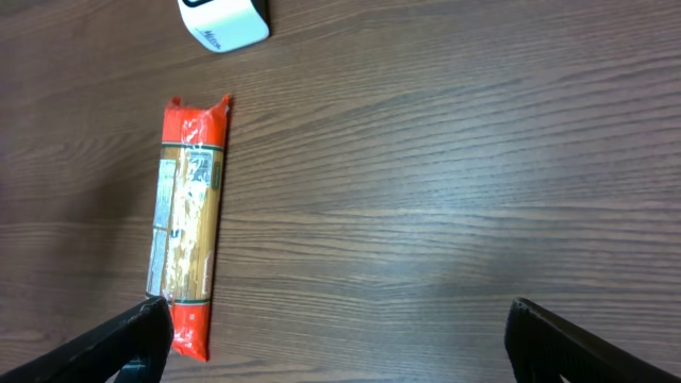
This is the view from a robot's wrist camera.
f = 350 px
- What depth would a depth sensor at the camera report for pixel 120,294? Tell me briefly.
- Depth: 464 millimetres.
- What depth would a depth sensor at the camera report for pixel 110,362? Tell me briefly.
- Depth: 70 millimetres.
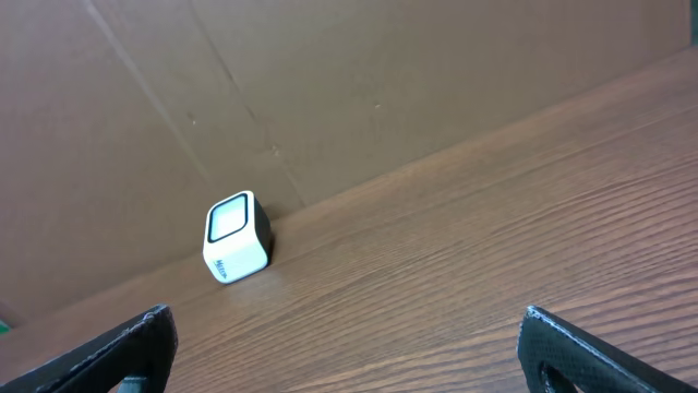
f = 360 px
- What depth would a depth sensor at the camera report for pixel 260,178? Tell me briefly.
- Depth: 645 millimetres.
- What depth would a depth sensor at the camera report for pixel 500,20? Tell me briefly.
- Depth: 517 millimetres.
